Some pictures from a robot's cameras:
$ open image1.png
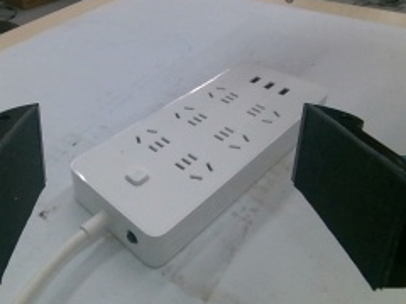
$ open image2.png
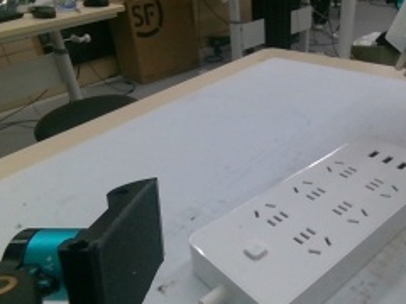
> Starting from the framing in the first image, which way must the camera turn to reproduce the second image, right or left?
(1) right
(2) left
(2) left
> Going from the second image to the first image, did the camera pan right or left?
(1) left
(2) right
(2) right
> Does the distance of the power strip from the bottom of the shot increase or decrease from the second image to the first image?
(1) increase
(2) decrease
(1) increase
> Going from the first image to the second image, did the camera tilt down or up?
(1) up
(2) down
(1) up
